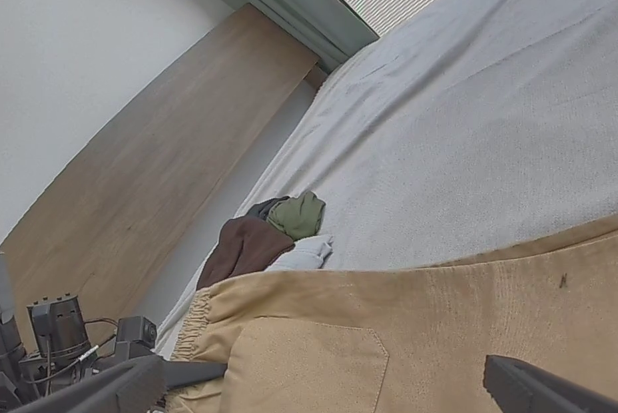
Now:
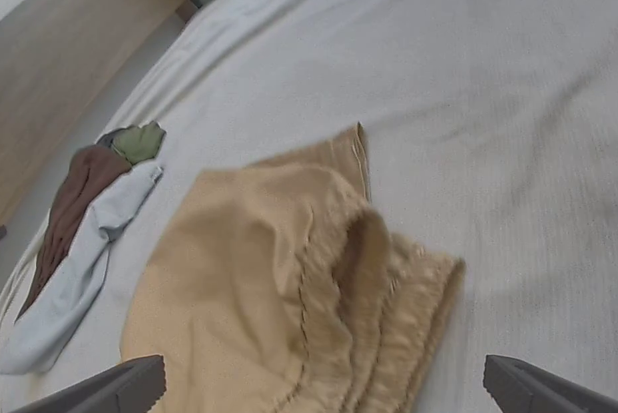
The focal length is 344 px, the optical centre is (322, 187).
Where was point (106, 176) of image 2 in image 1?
[264, 251]
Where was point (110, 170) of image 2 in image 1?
[269, 245]
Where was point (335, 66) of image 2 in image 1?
[544, 125]
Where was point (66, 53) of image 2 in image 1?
[205, 123]
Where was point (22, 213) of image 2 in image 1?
[165, 277]
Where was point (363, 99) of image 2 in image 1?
[601, 164]
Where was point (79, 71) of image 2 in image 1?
[219, 141]
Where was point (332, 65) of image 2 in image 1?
[539, 125]
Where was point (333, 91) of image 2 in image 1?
[555, 155]
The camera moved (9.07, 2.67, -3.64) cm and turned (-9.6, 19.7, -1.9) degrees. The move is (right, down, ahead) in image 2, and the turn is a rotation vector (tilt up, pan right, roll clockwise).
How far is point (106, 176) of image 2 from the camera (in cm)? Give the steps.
Match in image 1: (264, 251)
Lens distortion: too large to triangulate
Estimated depth ≈ 51.3 cm
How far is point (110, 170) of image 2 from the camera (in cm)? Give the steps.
Match in image 1: (269, 245)
Lens distortion: too large to triangulate
Estimated depth ≈ 52.0 cm
